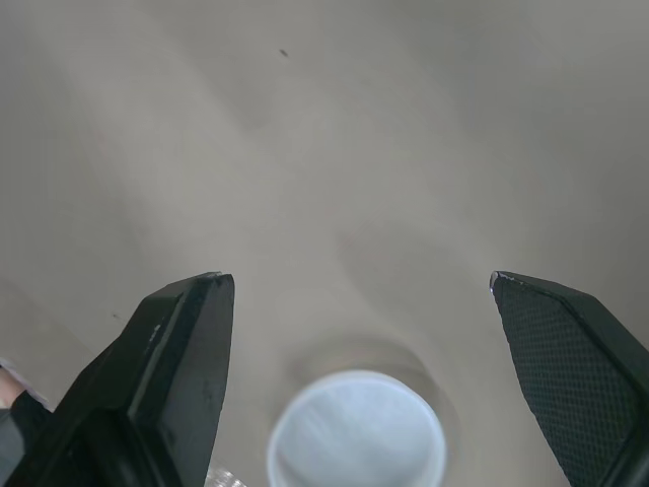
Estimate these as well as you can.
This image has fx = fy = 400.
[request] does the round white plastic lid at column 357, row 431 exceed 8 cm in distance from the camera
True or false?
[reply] true
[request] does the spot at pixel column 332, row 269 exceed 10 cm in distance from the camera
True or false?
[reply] true
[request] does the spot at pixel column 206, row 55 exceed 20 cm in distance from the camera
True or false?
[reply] false
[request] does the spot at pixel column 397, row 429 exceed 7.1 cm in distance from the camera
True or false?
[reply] true
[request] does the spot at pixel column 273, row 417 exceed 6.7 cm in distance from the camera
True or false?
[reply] true
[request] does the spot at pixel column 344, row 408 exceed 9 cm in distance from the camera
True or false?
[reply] true
